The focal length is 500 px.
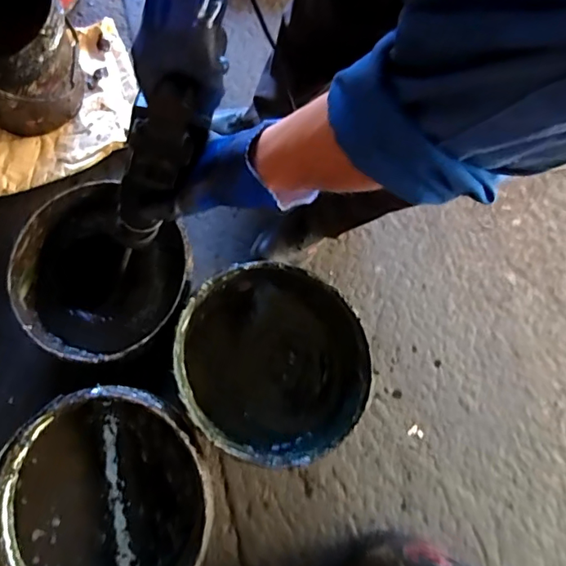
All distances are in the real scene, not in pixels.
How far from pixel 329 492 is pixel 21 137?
1.123 meters

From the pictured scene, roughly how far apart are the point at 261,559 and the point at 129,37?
132.3 cm

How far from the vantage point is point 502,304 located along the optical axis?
1.357m

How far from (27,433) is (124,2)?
1183 millimetres

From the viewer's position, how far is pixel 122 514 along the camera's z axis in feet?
2.754

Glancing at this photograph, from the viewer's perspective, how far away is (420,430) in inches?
50.31

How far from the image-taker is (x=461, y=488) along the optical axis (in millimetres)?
1283

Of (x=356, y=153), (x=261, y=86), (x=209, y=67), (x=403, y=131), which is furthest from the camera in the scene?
(x=261, y=86)

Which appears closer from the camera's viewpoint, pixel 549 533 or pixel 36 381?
pixel 36 381

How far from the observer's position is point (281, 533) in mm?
1202

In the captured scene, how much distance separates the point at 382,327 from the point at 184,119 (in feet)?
3.107

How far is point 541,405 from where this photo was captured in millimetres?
1349

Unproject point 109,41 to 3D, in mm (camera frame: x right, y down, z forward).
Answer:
(-491, -688, 1260)

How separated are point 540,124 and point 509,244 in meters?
1.243

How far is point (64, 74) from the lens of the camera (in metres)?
1.050

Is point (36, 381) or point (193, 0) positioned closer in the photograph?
point (193, 0)

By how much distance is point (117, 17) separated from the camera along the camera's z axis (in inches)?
50.57

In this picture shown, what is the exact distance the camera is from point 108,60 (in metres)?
1.250

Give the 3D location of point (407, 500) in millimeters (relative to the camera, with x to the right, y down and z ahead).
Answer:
(236, 430, 1260)

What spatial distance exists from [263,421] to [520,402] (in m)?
0.683

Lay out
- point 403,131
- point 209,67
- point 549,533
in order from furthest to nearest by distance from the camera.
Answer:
point 549,533 → point 209,67 → point 403,131

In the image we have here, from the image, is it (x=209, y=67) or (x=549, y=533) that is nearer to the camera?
(x=209, y=67)

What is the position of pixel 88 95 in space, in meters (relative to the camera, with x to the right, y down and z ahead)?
(-0.532, -0.515, 1.233)
